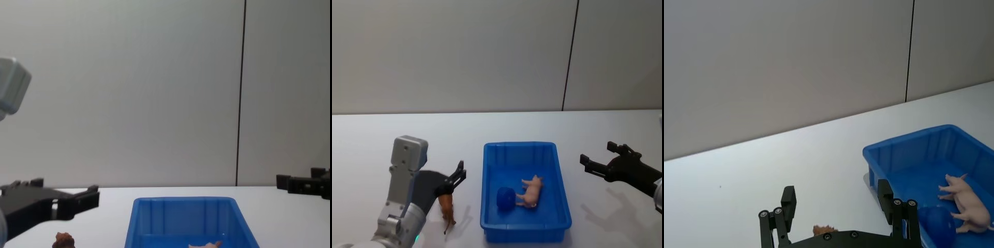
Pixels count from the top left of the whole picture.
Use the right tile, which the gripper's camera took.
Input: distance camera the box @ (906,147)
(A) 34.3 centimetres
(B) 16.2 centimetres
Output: (A)
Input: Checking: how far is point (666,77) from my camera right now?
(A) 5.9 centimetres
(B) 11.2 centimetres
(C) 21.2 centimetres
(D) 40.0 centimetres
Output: (D)
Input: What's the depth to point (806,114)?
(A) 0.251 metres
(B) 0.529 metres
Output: (B)
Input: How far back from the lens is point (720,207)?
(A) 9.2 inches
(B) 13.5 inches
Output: (B)
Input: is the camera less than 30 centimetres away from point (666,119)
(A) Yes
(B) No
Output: (B)
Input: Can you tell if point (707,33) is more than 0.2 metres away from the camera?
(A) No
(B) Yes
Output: (B)
